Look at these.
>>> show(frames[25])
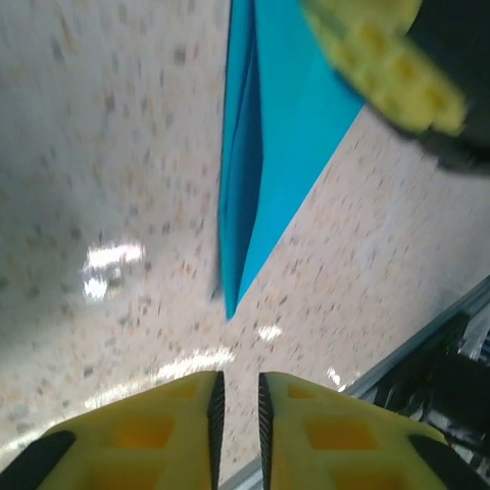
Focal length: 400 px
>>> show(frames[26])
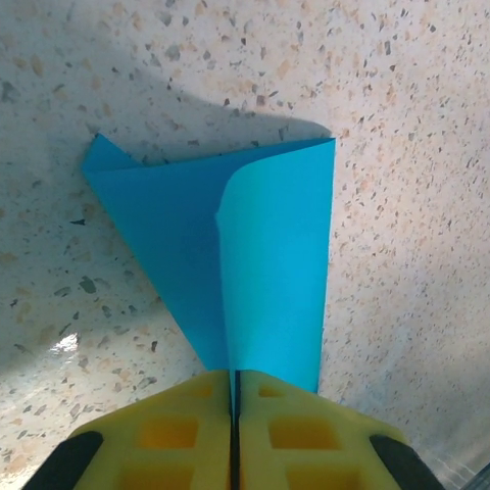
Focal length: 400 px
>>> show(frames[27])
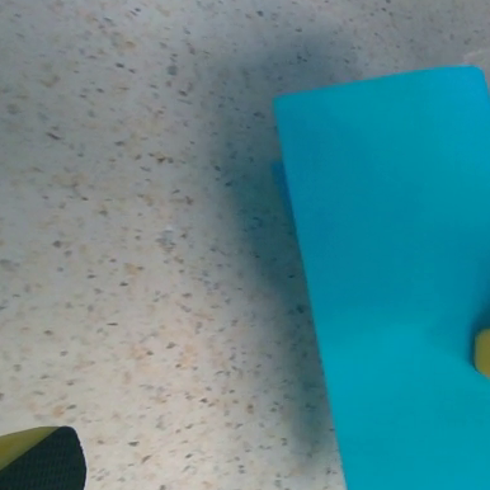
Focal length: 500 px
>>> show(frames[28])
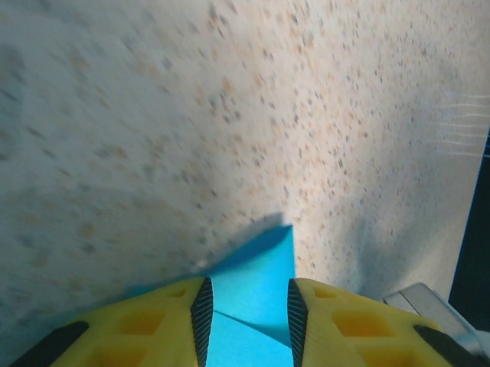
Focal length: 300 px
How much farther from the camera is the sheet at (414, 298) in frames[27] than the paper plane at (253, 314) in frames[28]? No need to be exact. 64 mm
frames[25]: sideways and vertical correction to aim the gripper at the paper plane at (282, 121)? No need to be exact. 13 mm to the right, 49 mm up
